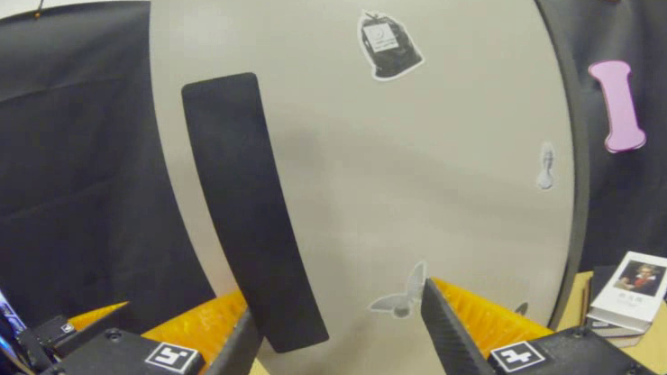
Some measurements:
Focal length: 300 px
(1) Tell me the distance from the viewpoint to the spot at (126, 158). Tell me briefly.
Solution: Around 62.2 cm.
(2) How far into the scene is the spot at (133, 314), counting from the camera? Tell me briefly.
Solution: Estimated at 58.0 cm.
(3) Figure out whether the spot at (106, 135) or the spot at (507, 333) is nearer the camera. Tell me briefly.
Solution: The spot at (507, 333).
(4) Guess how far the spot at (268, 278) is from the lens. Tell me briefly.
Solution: 13.1 cm from the camera.
